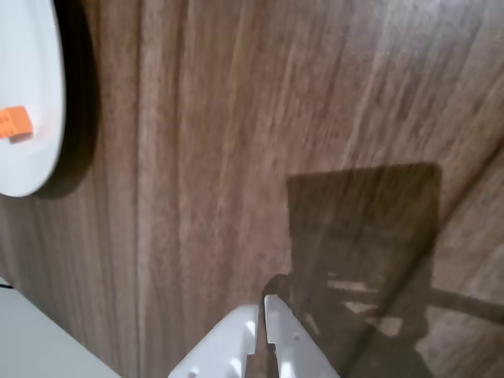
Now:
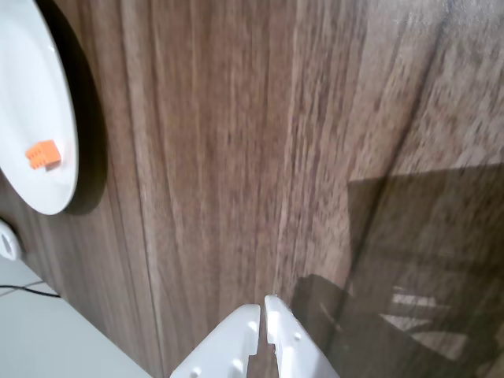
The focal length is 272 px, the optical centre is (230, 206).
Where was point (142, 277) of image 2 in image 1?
[126, 275]
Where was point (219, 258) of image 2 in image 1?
[233, 262]
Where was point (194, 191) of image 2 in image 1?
[213, 184]
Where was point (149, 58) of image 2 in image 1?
[175, 18]
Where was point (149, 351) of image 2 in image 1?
[124, 354]
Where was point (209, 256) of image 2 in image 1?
[220, 258]
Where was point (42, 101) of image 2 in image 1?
[17, 57]
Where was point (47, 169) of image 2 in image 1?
[12, 142]
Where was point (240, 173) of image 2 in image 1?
[278, 169]
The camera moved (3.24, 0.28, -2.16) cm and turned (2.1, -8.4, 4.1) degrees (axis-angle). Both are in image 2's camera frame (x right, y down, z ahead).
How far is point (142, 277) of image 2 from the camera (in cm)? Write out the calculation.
Same point in image 1: (126, 275)
Lens distortion: small
Without the rotation = (126, 275) rotated by (-2.1, 8.4, -4.1) degrees = (174, 288)
Shift in x = 174 − 142 = 32 px
Pixels from centre = 174 − 230 = -56 px
Depth = (focal length × move right − pixels from centre × move ahead) ÷ shift = (272 × 3.24 − (-56) × (-2.16)) ÷ 32 = (881.28 − 120.96) ÷ 32 = 760.32 ÷ 32 = 23.8 cm
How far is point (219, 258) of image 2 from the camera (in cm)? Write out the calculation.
Same point in image 1: (233, 262)
Lens distortion: small
Without the rotation = (233, 262) rotated by (-2.1, 8.4, -4.1) degrees = (278, 272)
Shift in x = 278 − 219 = 59 px
Pixels from centre = 278 − 230 = 48 px
Depth = (focal length × move right − pixels from centre × move ahead) ÷ shift = (272 × 3.24 − 48 × (-2.16)) ÷ 59 = (881.28 − (-103.68)) ÷ 59 = 984.96 ÷ 59 = 16.7 cm
